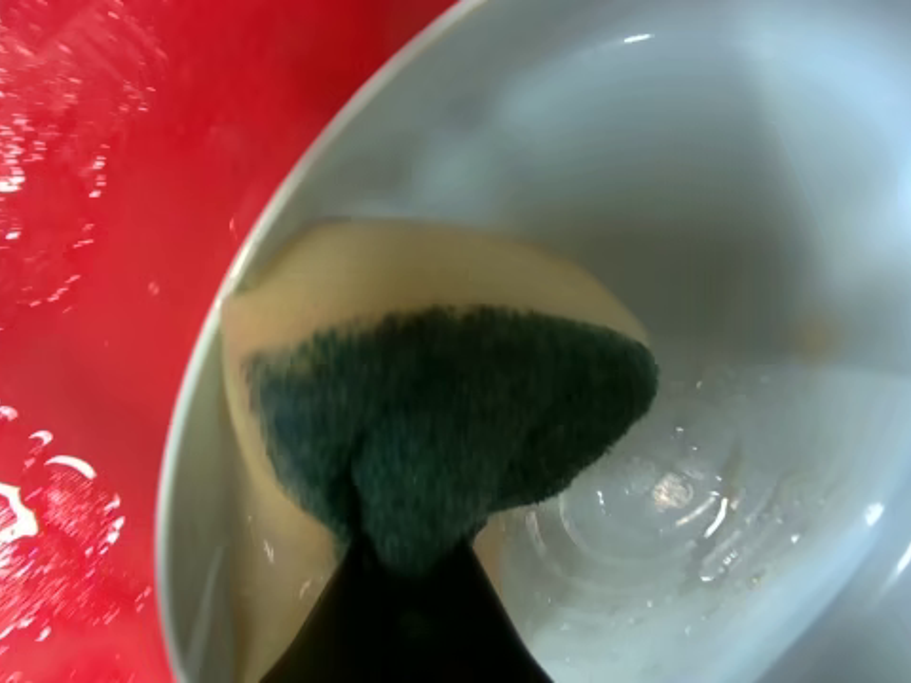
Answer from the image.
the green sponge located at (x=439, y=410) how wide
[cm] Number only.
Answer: 3.2
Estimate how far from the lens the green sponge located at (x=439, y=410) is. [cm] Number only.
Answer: 8.6
